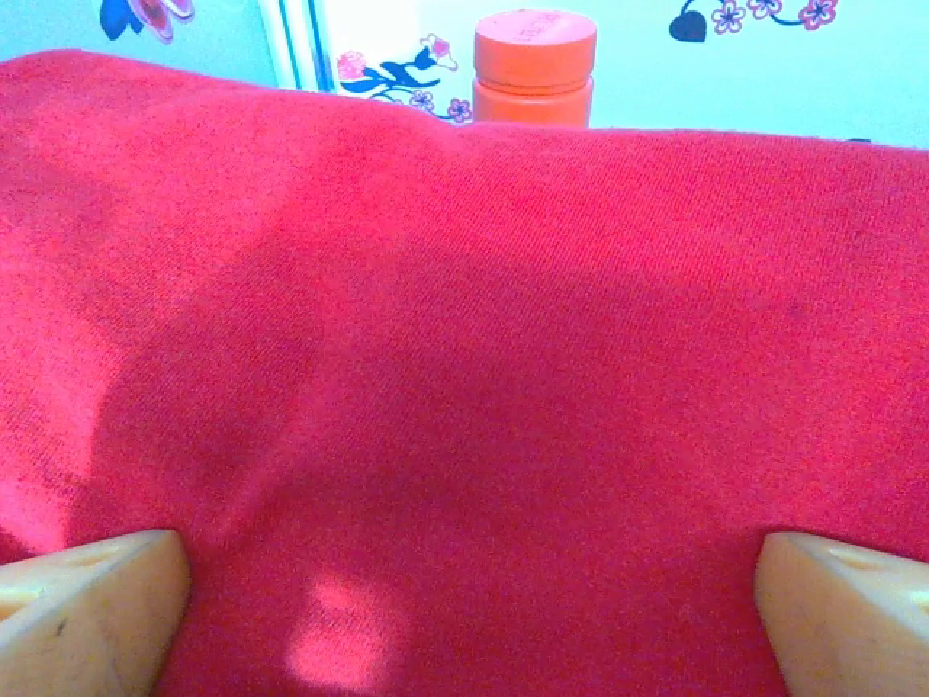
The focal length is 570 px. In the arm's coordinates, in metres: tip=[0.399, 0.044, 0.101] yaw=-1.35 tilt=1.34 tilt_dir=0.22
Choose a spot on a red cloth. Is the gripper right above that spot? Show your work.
Red cloth: pixel (472, 400)
Where the gripper would land: (471, 526)
Offset right in the image ≈ 0.000 m
Offset up in the image ≈ 0.014 m
Image right, in the arm's axes = (cos(yaw), sin(yaw)) = (cos(-1.35), sin(-1.35)) = (0.219, -0.976)
Image up, in the arm's axes = (-sin(yaw), cos(yaw)) = (0.976, 0.219)
Move = offset right · image right + offset up · image up = 0.000 · (0.219, -0.976) + 0.014 · (0.976, 0.219) = (0.014, 0.003) m
Target = tip + move = (0.399, 0.044) + (0.014, 0.003) = (0.413, 0.047) m
Length of the move = √(0.014² + 0.003²) = 0.014 m
Lined up (within 0.02 m)? 0.014 < 0.02, so yes
